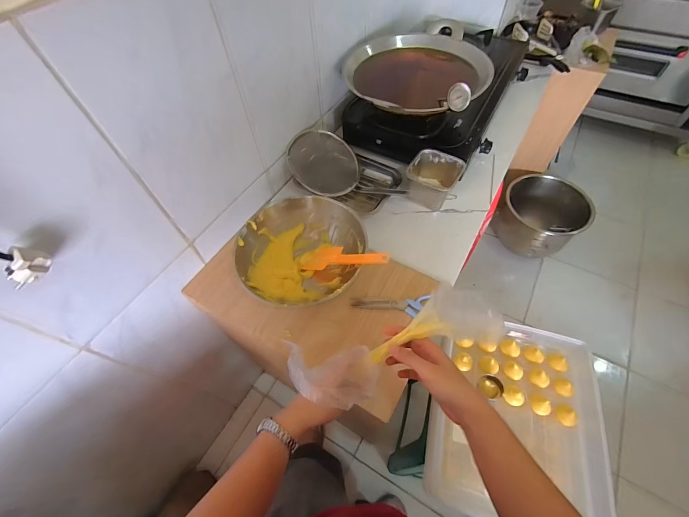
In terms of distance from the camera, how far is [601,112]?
1890 mm

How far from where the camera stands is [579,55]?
104.5 cm

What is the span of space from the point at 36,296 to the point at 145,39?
0.384m

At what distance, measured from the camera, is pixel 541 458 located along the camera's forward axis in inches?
23.26

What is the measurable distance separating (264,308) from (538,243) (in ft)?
3.991

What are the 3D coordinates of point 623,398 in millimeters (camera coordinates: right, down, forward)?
(1037, 521, 1154)

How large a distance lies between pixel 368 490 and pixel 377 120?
1.168 m

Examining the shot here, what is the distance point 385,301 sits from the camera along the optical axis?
25.16 inches

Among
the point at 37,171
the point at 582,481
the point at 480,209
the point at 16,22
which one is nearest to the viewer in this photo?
the point at 16,22

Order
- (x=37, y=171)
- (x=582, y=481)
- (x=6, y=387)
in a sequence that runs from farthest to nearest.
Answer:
(x=582, y=481) → (x=6, y=387) → (x=37, y=171)

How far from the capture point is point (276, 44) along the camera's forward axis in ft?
1.993

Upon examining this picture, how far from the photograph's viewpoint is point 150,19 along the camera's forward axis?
1.341 feet

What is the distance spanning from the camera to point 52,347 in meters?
0.491

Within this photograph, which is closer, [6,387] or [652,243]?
[6,387]

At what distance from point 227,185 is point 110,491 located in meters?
0.884

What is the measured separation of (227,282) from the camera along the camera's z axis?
0.696 meters

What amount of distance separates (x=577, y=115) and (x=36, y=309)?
1.617 m

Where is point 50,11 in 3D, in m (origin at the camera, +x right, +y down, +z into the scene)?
(-0.305, -0.257, 0.322)

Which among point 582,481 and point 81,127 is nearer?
point 81,127

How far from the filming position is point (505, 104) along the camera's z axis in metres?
0.964

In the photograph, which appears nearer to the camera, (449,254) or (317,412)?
(317,412)

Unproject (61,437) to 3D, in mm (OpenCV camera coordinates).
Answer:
(-564, 357, 619)

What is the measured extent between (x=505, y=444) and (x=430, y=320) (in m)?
0.151
